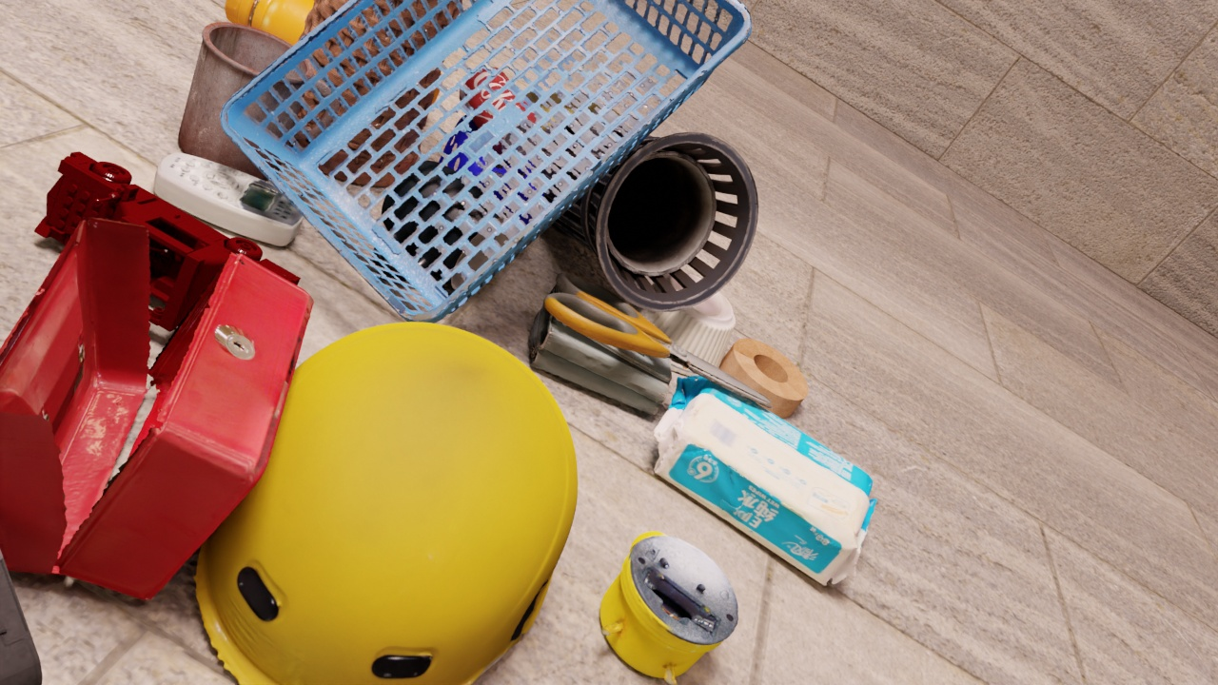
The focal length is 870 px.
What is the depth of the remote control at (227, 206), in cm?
71.1
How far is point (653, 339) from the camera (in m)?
0.750
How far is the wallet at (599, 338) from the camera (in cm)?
79.9
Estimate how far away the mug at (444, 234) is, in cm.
78.1
